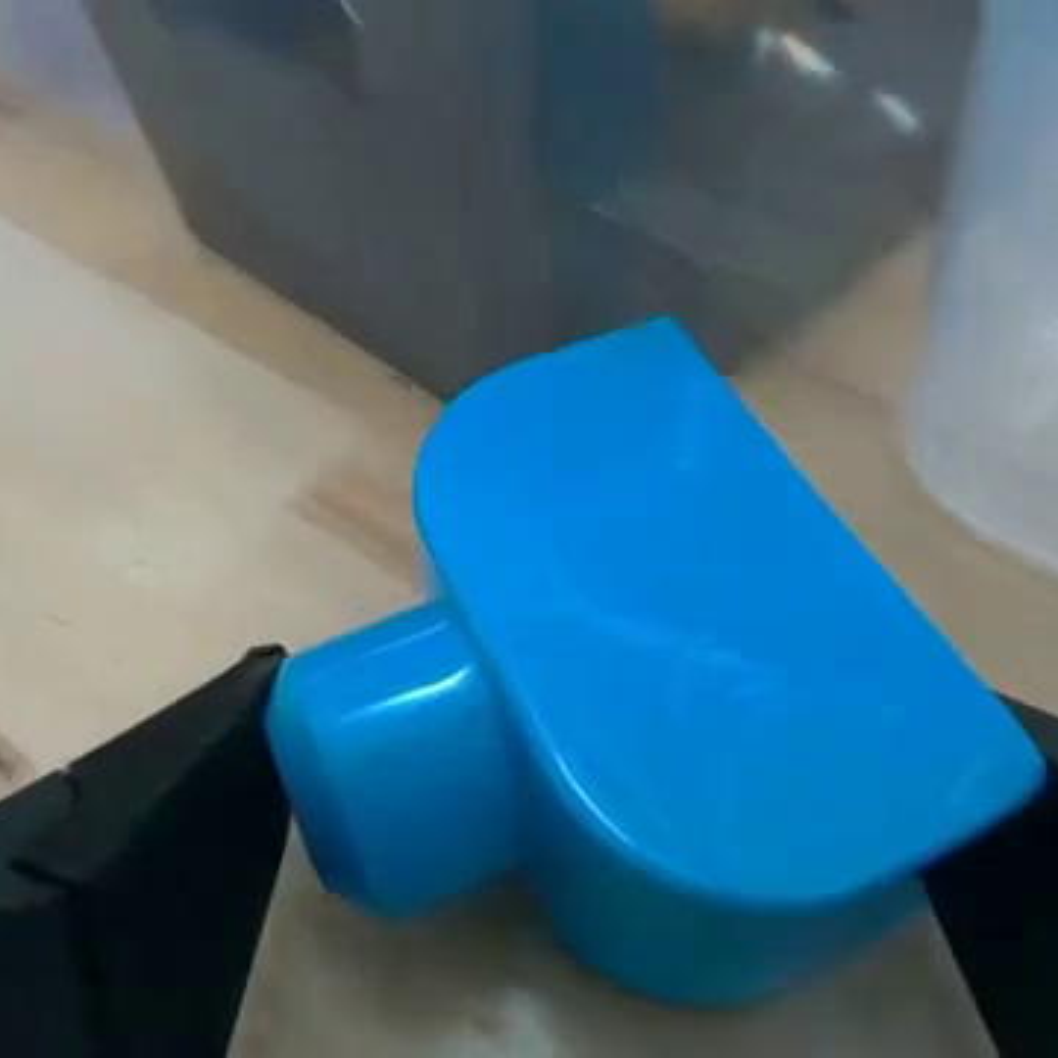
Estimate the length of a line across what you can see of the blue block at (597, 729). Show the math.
Real span ≈ 5.4 cm
Endpoints: (383, 913), (839, 523)
Span in the image = √((839 − 383)² + (913 − 523)²) = 600 px
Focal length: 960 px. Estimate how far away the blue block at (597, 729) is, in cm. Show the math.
Depth = focal length × real span ÷ span in the image = 960 × 5.4 ÷ 600 = 8.6 cm
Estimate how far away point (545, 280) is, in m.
0.125
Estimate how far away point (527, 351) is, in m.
0.137
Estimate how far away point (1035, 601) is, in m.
0.129
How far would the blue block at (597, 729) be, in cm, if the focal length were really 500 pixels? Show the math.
Depth = focal length × real span ÷ span in the image = 500 × 5.4 ÷ 600 = 4.5 cm
